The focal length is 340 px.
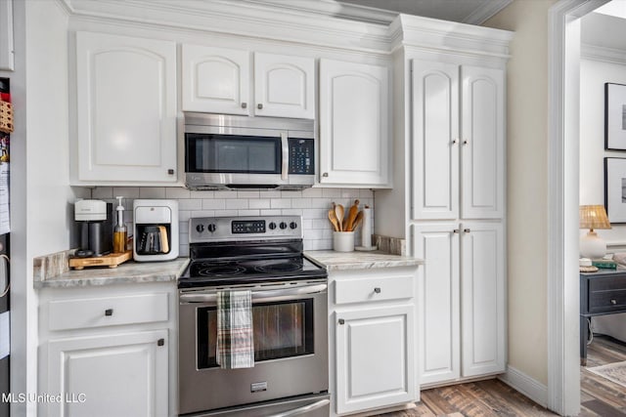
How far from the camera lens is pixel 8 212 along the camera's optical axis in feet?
4.51

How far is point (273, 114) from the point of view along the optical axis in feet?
6.63

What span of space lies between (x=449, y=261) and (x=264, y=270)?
3.89ft

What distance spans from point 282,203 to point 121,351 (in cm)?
124

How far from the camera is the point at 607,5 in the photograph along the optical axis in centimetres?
218

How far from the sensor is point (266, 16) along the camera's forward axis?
197 cm

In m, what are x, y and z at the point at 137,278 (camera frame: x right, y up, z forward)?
(-0.80, -0.32, 1.55)

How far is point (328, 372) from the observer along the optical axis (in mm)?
1784

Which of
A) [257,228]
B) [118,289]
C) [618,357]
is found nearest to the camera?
[118,289]

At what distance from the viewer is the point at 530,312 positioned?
2.14 metres

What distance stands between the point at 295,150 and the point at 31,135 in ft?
4.04

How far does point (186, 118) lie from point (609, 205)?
3.56 m

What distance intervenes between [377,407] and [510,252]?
4.38ft

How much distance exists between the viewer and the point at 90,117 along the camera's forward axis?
5.83 feet

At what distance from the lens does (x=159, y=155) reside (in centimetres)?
187

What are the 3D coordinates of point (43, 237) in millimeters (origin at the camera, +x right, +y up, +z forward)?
(-1211, -132, 1520)

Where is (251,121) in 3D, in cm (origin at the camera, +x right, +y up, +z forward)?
(-35, 50, 194)

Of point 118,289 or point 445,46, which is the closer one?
point 118,289

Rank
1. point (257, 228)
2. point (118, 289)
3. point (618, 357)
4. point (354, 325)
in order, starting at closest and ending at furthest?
point (118, 289)
point (354, 325)
point (257, 228)
point (618, 357)

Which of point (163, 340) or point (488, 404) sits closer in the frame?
point (163, 340)

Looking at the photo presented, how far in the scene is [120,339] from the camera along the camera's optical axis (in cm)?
155

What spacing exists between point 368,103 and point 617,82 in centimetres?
263
